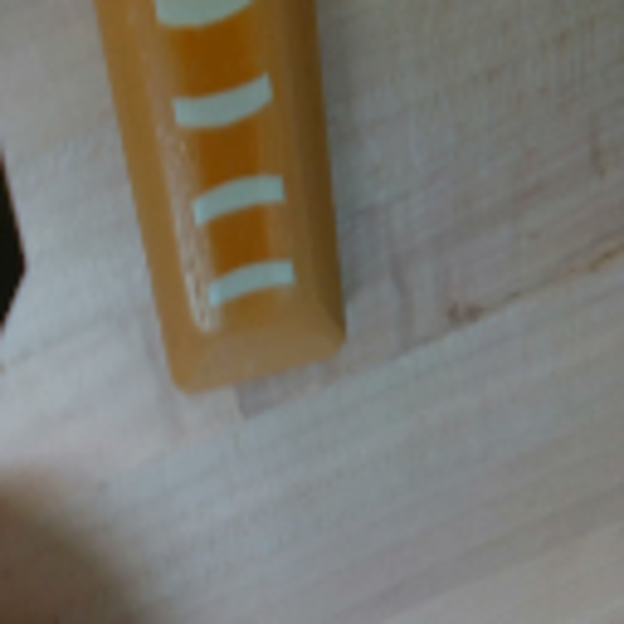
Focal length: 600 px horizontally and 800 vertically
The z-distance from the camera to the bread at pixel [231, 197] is 14.6cm.
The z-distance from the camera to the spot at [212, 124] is 14.2cm.
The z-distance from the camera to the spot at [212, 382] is 16.5cm.
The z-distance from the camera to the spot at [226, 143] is 14.4cm.
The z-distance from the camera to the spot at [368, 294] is 18.1cm.
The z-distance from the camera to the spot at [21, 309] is 17.1cm.
